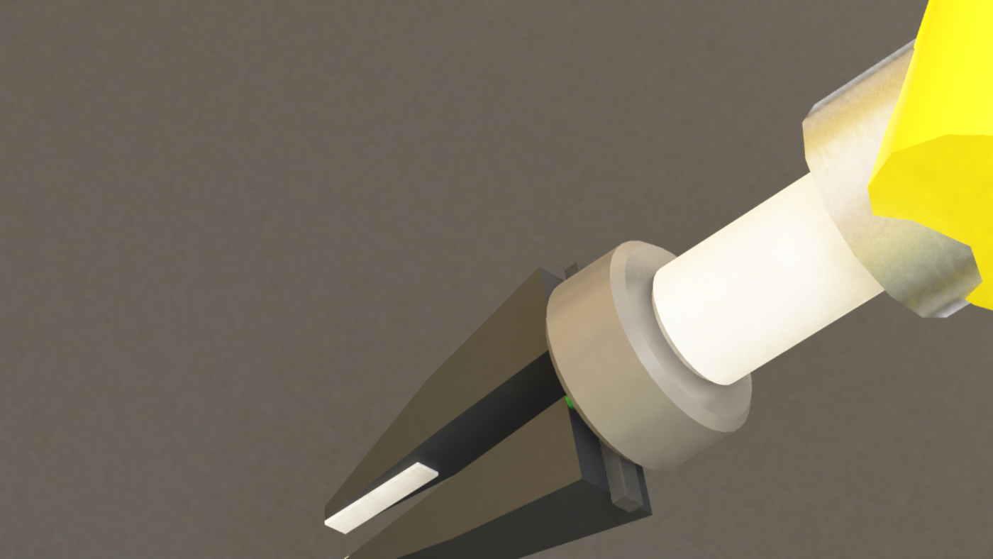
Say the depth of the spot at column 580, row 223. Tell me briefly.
Maybe 120.9 centimeters.
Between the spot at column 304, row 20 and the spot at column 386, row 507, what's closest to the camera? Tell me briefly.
The spot at column 386, row 507.
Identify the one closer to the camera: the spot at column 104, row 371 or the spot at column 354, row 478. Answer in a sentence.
The spot at column 354, row 478 sits closer.
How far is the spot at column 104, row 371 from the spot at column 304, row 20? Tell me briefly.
About 17.6 centimeters.
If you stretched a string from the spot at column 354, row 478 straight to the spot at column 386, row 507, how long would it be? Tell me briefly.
Best guess: 1.4 centimeters.
